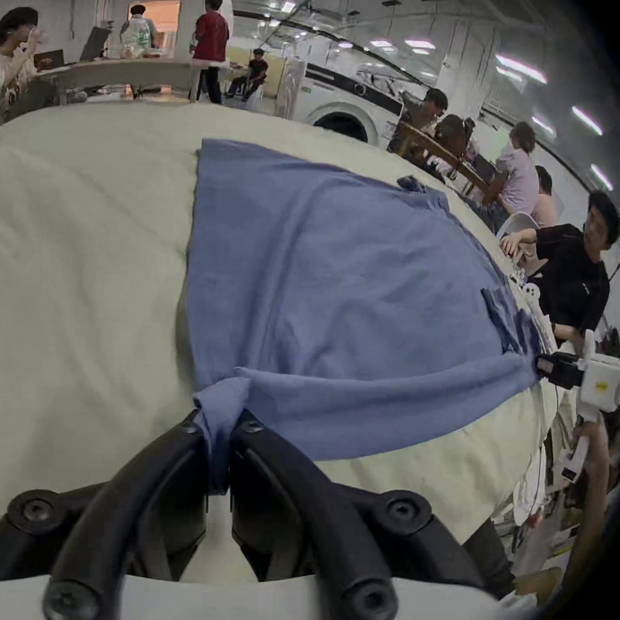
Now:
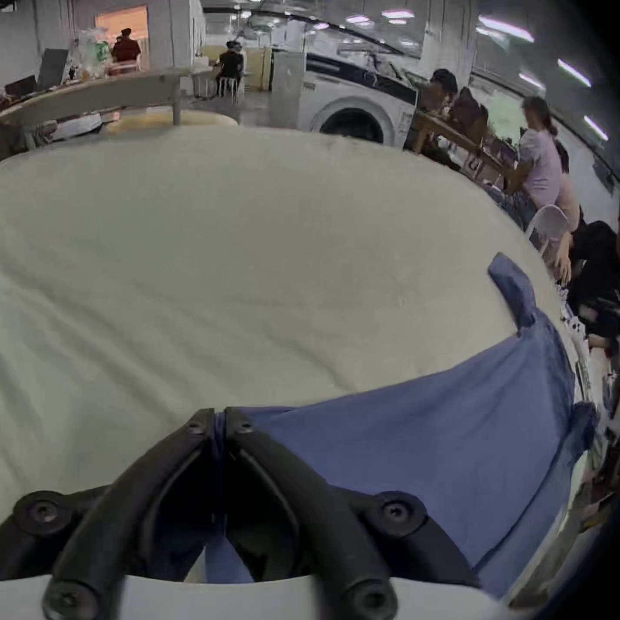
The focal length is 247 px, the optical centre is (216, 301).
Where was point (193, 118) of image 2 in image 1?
[205, 108]
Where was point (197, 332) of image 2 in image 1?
[190, 161]
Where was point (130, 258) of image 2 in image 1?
[157, 142]
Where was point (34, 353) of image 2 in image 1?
[93, 163]
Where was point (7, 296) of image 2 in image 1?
[73, 150]
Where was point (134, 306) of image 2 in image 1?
[157, 153]
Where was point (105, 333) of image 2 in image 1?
[139, 158]
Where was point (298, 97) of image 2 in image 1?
[295, 98]
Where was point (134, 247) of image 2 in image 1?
[159, 139]
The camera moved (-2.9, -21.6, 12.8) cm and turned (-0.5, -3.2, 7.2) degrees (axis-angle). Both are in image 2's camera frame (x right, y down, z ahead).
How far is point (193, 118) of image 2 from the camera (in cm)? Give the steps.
Same point in image 1: (205, 108)
Lens distortion: too large to triangulate
Estimated depth ≈ 121.6 cm
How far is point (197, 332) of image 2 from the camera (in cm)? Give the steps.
Same point in image 1: (190, 161)
Lens distortion: too large to triangulate
Estimated depth ≈ 18.3 cm
